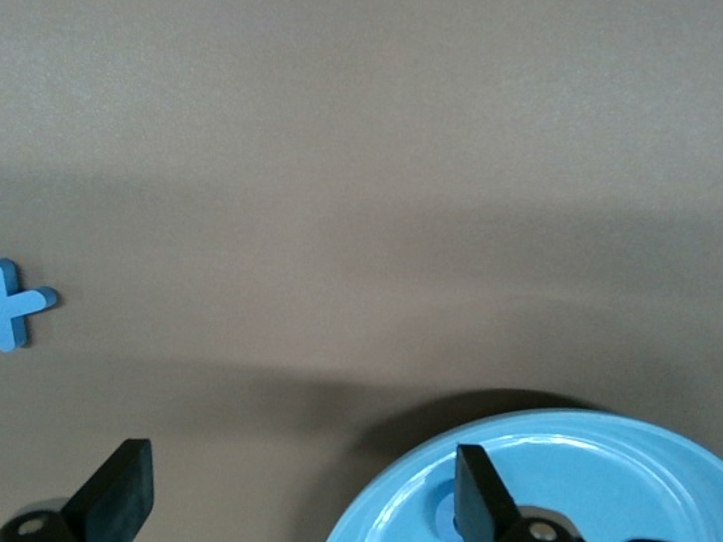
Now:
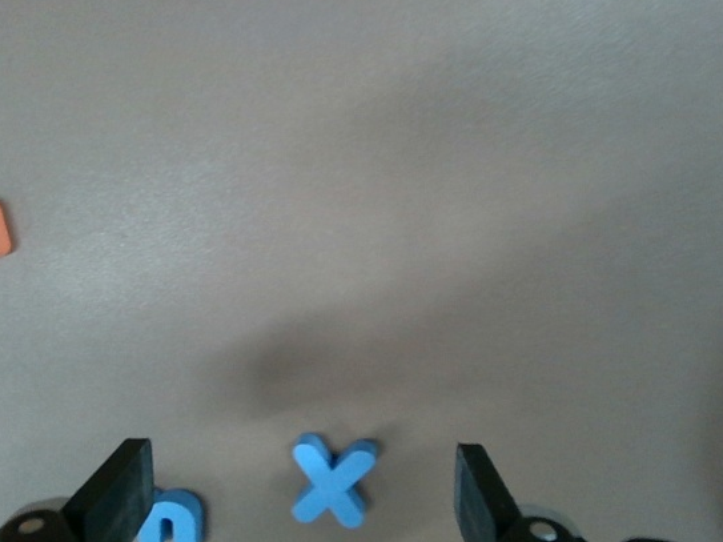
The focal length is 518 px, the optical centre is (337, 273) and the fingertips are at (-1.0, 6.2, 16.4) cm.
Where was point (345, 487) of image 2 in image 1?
[11, 315]
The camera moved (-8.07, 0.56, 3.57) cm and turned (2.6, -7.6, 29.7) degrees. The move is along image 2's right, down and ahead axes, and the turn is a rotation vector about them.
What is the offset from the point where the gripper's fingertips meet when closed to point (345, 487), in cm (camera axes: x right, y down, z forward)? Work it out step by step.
Match in image 1: (11, 315)
Lens distortion: small
Corrected for the turn = (11, 315) rotated by (-2.6, 7.6, -29.7) degrees = (159, 466)
Shift in x = 159 − 345 = -186 px
Pixels from centre = 159 − 337 = -178 px
Depth = (focal length × move right − pixels from centre × move ahead) ÷ shift = (518 × (-8.07) − (-178) × 3.57) ÷ (-186) = (-4180.26 − (-635.46)) ÷ (-186) = -3544.8 ÷ (-186) = 19.1 cm
Right of the camera = (x − centre x) × depth ÷ focal length = (345 − 337) × 19.1 ÷ 518 = 0.3 cm
Down from the camera = (y − centre y) × depth ÷ focal length = (487 − 273) × 19.1 ÷ 518 = 7.9 cm
From the fingertips = (right, down, depth) − fingertips = (0.3, 7.9, 19.1) − (-1.0, 6.2, 16.4) = (1.3, 1.7, 2.7) cm
Would closing now pinch that exact spot? no
